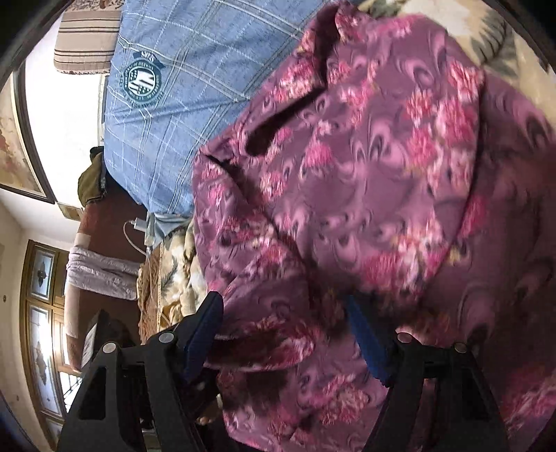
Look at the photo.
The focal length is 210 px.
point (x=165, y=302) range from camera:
51 centimeters
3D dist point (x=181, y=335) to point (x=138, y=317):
78 centimeters
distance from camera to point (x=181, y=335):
8 centimeters
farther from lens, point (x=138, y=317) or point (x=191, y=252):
Point (x=138, y=317)
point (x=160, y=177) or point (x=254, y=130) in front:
Point (x=254, y=130)
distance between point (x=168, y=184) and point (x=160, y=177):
3 centimeters
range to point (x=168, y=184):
53 centimeters
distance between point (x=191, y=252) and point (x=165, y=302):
18 centimeters
